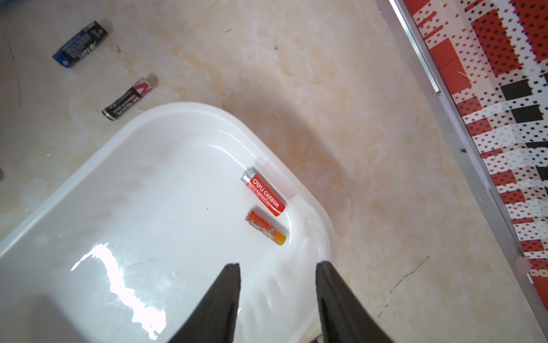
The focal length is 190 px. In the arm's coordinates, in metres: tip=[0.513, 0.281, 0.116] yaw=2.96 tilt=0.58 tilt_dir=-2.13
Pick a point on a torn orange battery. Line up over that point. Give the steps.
Torn orange battery: at (254, 219)
Going straight down, the gripper lands at: (254, 232)
Offset right in the image: about 0.000 m
Offset up in the image: about 0.012 m
Image right, in the arm's axes = (cos(yaw), sin(yaw)) = (cos(2.96), sin(2.96)) = (-0.984, 0.181)
Image up, in the arm's axes = (-sin(yaw), cos(yaw)) = (-0.181, -0.984)
Move = offset right * image right + offset up * image up = 0.000 * (-0.984, 0.181) + 0.012 * (-0.181, -0.984) = (-0.002, -0.012) m
New position = tip + move = (0.513, 0.281) + (-0.002, -0.012) = (0.511, 0.269) m
Distance to move = sqrt((-0.002)^2 + (-0.012)^2) = 0.012 m
Lined up already (within 0.02 m)? 0.012 < 0.02, so yes
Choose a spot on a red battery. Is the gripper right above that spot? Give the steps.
Red battery: at (255, 183)
Going straight down, the gripper lands at: (254, 232)
Offset right in the image: about 0.000 m
Offset up in the image: about 0.044 m
Image right, in the arm's axes = (cos(yaw), sin(yaw)) = (cos(2.96), sin(2.96)) = (-0.984, 0.181)
Image up, in the arm's axes = (-sin(yaw), cos(yaw)) = (-0.181, -0.984)
Move = offset right * image right + offset up * image up = 0.000 * (-0.984, 0.181) + 0.044 * (-0.181, -0.984) = (-0.008, -0.043) m
New position = tip + move = (0.513, 0.281) + (-0.008, -0.043) = (0.505, 0.238) m
Distance to move = sqrt((-0.008)^2 + (-0.043)^2) = 0.044 m
Lined up (within 0.02 m)? 0.044 >= 0.02, so no
